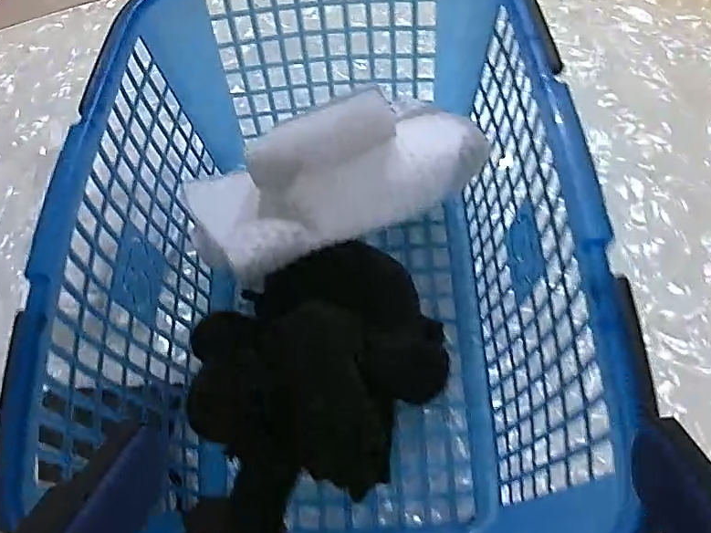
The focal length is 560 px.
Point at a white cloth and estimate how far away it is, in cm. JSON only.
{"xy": [348, 169], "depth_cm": 21.2}
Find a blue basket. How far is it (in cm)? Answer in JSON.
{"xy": [282, 36], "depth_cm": 25.7}
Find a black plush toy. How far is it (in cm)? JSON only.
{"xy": [297, 387], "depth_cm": 17.5}
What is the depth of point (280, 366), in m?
0.18
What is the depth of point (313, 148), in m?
0.20
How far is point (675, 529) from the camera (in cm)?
8.3
